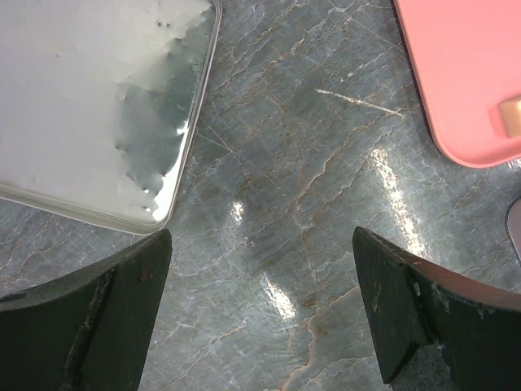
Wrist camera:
[request] How far does the hand have to reach forward to get level with the shiny metal lid at column 103, row 76?
[reply] About 13.2 cm.
[request] Looking down from my wrist, is the shiny metal lid at column 103, row 76 off to my left? True or false?
[reply] True.
[request] Should the hand be moved left or right to match up with the pink tray at column 464, row 44?
[reply] Right.
[request] What is the forward (approach-axis) distance from the jaw tips to the pink tray at column 464, row 44?
[reply] About 14.3 cm.
